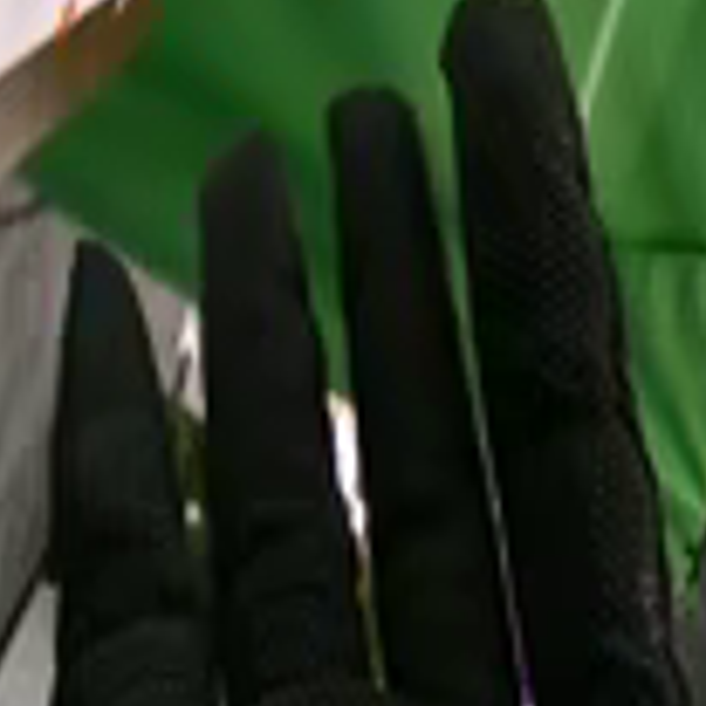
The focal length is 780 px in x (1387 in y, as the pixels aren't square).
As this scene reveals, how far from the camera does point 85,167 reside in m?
1.623

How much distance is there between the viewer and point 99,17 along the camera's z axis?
40.5 centimetres

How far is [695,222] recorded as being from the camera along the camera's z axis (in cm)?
141.6

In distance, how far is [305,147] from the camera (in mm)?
1488

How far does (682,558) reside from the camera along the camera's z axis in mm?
1562

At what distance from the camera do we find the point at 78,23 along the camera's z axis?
37.9cm

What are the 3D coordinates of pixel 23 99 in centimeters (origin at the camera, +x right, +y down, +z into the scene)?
(-14.6, -6.3, 34.5)

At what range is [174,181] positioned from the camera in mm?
1572

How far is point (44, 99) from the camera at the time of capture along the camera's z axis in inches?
14.41

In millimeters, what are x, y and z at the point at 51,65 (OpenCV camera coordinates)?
(-141, -76, 364)

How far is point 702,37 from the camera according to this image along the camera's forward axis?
1349 mm
